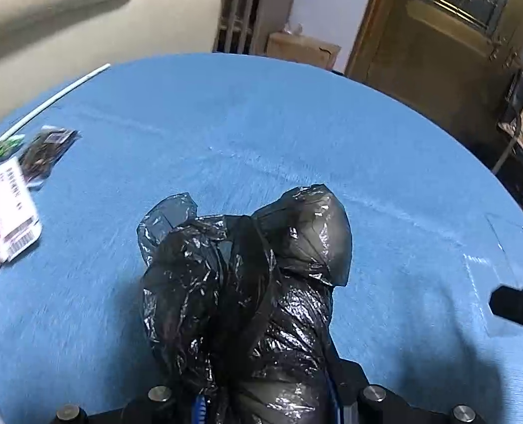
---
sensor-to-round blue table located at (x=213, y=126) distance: 0.347 m.
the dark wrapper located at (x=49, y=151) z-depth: 0.259 m.
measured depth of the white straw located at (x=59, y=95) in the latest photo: 0.365 m.
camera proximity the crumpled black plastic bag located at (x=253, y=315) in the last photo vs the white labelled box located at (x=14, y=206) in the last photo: The crumpled black plastic bag.
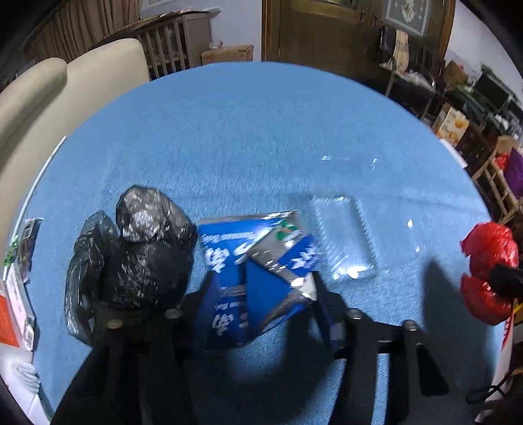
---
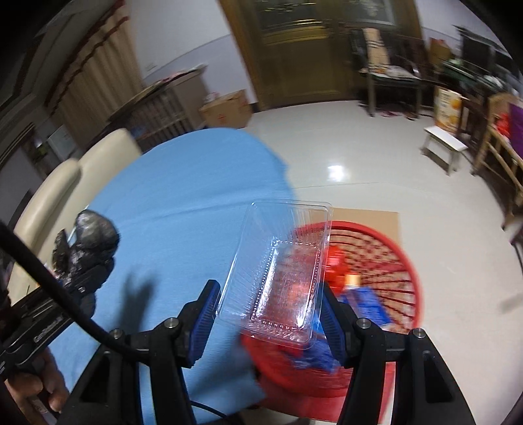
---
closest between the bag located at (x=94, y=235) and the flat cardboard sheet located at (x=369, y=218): The bag.
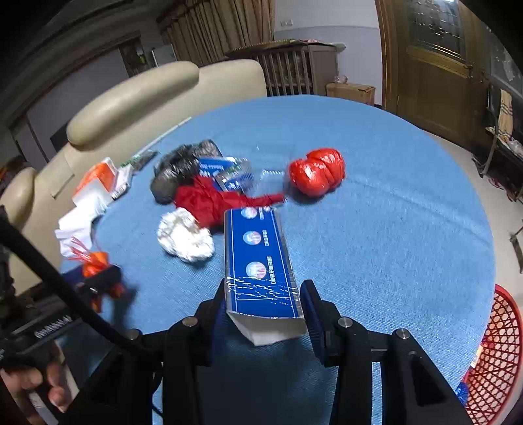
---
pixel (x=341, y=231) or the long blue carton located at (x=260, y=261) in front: The long blue carton located at (x=260, y=261).
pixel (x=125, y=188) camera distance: 0.336 m.
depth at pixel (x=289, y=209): 0.226 m.
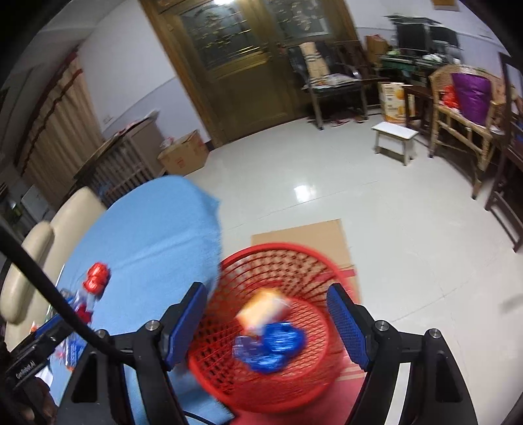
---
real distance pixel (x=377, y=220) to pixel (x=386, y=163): 0.564 m.
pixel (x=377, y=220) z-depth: 0.922 m.
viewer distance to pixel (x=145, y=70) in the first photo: 0.463 m.
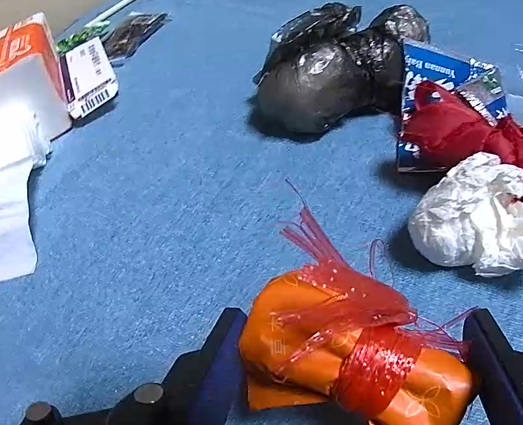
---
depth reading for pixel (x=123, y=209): 0.221 m.
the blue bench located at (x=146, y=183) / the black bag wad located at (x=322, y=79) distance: 0.117 m.
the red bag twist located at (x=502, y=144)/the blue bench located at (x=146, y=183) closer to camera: The red bag twist.
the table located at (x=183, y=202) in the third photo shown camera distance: 0.356 m.
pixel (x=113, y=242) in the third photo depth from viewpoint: 0.156 m.
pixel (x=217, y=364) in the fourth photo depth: 0.131 m.
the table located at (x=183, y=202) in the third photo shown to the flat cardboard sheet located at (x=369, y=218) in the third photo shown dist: 0.393 m.
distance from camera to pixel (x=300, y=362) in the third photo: 0.235 m.
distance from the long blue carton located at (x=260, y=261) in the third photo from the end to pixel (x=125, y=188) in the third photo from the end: 0.379 m.
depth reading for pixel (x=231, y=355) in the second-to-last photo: 0.273 m.
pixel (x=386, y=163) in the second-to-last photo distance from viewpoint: 1.172 m.
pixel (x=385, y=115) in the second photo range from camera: 0.276 m.
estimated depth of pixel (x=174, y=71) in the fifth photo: 1.614 m.
